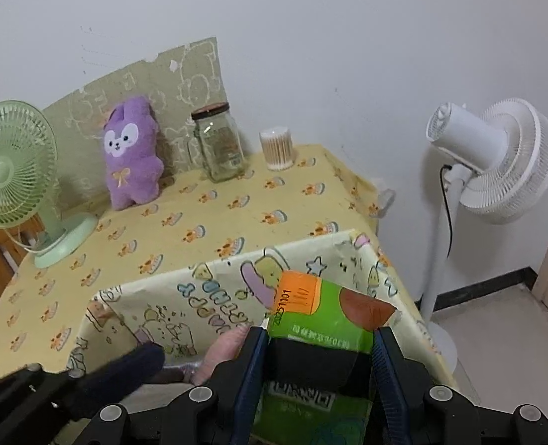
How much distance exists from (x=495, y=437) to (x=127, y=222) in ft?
1.91

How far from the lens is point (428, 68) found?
576mm

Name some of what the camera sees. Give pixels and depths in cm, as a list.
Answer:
- green tissue pack [322,320]: 11.2 cm

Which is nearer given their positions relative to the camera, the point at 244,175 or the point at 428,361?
the point at 428,361

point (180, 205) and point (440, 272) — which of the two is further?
point (440, 272)

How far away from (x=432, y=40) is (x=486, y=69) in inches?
6.78

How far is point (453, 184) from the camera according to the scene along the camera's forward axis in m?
0.56

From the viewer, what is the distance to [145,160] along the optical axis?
55.8cm

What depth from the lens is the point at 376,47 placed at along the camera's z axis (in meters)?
0.56

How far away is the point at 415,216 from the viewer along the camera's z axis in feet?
2.56

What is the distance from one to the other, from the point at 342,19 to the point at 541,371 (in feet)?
4.04

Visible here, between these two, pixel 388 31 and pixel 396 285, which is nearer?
pixel 396 285

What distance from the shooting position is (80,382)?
9.6 cm

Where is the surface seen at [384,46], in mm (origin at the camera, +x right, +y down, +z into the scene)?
(219, -389, 554)

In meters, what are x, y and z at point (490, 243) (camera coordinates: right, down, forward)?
(0.733, 0.055, 0.857)

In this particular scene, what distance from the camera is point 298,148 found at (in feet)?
2.13

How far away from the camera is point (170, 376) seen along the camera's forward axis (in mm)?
169

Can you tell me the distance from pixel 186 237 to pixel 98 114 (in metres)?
0.42
